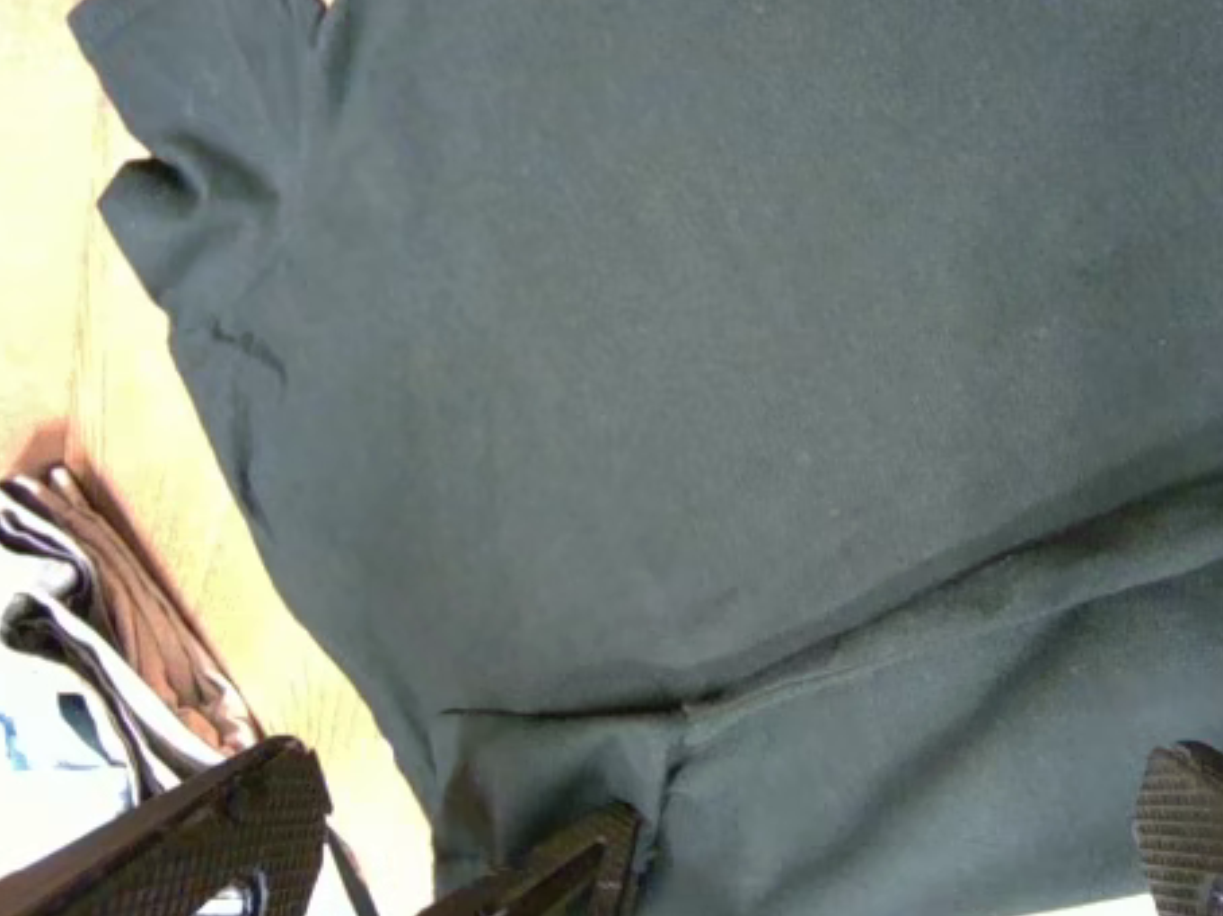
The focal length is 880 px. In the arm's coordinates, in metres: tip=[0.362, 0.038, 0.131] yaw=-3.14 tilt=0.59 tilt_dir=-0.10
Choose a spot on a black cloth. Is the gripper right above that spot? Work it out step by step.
Black cloth: at (895, 383)
Where the gripper would land: (1066, 433)
Error right in the image ≈ -0.044 m
Error up in the image ≈ 0.005 m
Image right, in the arm's axes = (cos(yaw), sin(yaw)) = (cos(-3.14), sin(-3.14)) = (-1.000, -0.002)
Image up, in the arm's axes = (-sin(yaw), cos(yaw)) = (0.002, -1.000)
Move = error right · image right + error up · image up = -0.044 · (-1.000, -0.002) + 0.005 · (0.002, -1.000) = (0.044, -0.005) m
New position = tip + move = (0.362, 0.038) + (0.044, -0.005) = (0.406, 0.033) m
Length of the move = √(0.044² + (-0.005)²) = 0.044 m
Lined up (within 0.02 m)? 0.044 ≥ 0.02, so no
